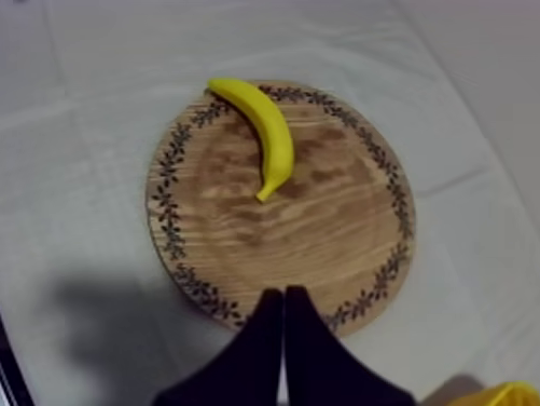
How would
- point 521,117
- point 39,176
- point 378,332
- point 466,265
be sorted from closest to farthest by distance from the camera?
point 39,176 → point 378,332 → point 466,265 → point 521,117

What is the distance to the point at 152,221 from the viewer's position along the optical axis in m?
0.40

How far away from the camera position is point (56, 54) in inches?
17.26

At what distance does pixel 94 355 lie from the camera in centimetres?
34.2

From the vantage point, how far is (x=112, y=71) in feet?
1.48

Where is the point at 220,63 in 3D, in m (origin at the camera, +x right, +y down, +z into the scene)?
(-0.063, -0.173, 0.498)

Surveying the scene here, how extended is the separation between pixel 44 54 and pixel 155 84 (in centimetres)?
15.1

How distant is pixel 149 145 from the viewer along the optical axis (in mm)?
433

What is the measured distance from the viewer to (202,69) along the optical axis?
0.49m

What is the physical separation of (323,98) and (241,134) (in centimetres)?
12.0

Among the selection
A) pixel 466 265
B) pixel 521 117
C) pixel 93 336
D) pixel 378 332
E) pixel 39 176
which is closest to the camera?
pixel 93 336

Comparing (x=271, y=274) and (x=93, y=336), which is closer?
(x=93, y=336)

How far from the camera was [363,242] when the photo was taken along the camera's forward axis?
458 mm

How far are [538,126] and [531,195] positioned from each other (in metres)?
0.11

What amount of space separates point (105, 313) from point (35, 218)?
0.386 ft

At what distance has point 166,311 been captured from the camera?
0.38m

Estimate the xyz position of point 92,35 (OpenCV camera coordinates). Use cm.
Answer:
(-22.6, -20.9, 46.2)

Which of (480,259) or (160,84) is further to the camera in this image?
(480,259)

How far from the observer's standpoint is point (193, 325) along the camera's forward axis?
379 millimetres

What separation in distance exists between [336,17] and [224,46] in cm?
19.9

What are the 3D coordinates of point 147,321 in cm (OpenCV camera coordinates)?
(-11.5, 10.9, 36.8)

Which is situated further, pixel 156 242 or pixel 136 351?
pixel 156 242

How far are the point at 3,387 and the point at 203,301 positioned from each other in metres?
0.21
